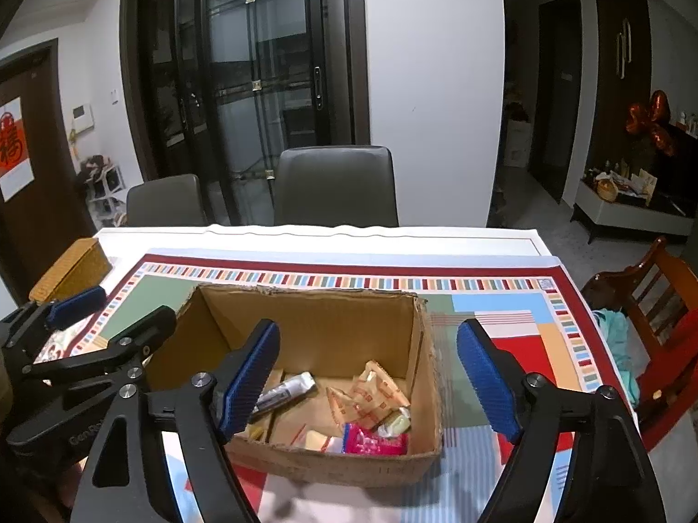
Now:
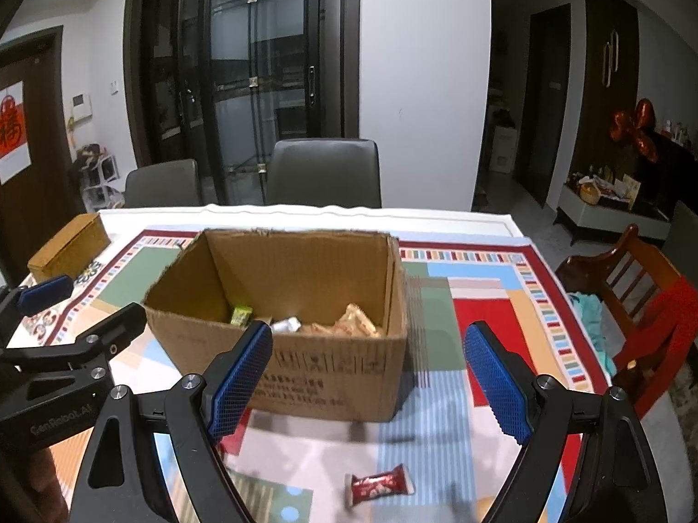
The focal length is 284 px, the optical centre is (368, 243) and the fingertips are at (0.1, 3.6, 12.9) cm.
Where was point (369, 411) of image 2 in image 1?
[395, 476]
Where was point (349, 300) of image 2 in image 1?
[369, 357]
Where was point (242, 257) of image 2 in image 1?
[244, 314]
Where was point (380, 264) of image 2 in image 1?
[404, 323]
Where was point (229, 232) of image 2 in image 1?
[226, 288]
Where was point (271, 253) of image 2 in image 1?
[276, 310]
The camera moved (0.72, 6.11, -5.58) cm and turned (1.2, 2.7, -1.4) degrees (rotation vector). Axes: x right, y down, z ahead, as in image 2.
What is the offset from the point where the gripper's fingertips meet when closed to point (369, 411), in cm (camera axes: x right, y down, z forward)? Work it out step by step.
Same point in image 1: (395, 476)
Lens distortion: too large to triangulate
Estimated depth ~ 24.0 cm
Right of the camera ~ 0.1 cm
Down from the camera ~ 16.3 cm
Offset = (right, down, depth) - fingertips = (0.1, 16.3, 24.0) - (0.1, 3.6, 12.9) = (0.0, 12.7, 11.1) cm
If I closed now, would that point be between the fingertips? no
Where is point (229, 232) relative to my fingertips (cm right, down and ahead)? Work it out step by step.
Same point in image 1: (226, 288)
Lens distortion: too large to triangulate
Estimated depth ~ 30.9 cm
Right of the camera ~ -16.5 cm
Down from the camera ~ -1.3 cm
Offset = (right, down, depth) - fingertips = (-16.5, -1.3, 30.9) - (0.1, 3.6, 12.9) = (-16.6, -4.9, 18.0) cm
If I closed now, would that point be between the fingertips? no
